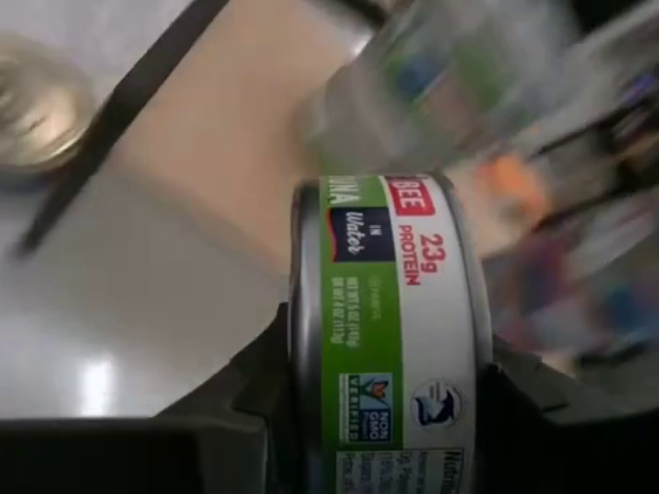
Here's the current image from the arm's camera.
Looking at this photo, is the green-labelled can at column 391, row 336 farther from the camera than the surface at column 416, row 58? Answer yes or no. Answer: no
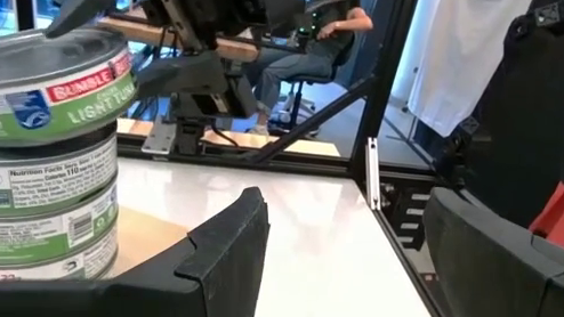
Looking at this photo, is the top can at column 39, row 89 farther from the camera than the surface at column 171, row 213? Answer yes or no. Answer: no
